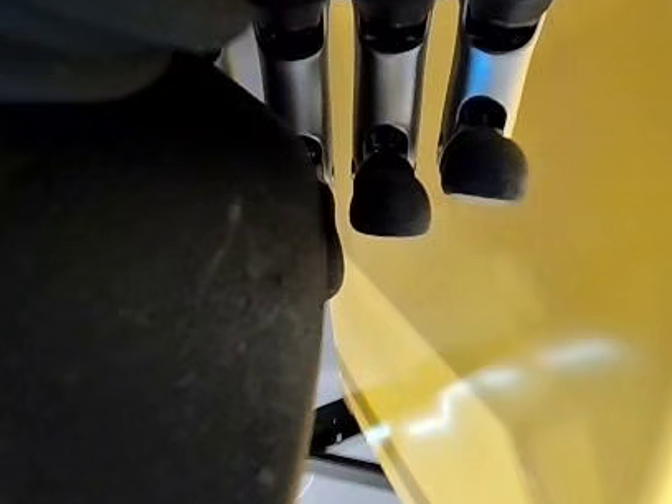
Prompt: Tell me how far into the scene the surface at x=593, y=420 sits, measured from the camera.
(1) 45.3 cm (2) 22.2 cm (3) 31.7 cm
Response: (2) 22.2 cm

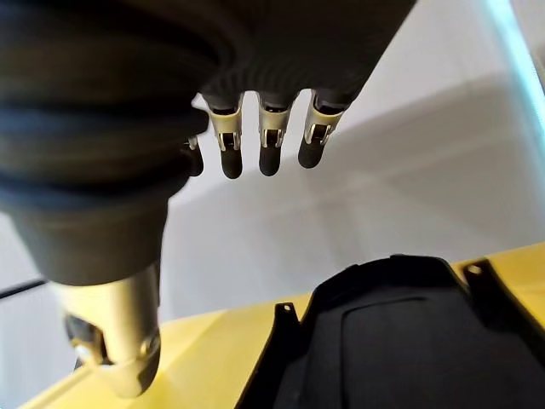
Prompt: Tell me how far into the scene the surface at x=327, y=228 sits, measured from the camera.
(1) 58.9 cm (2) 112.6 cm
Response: (1) 58.9 cm

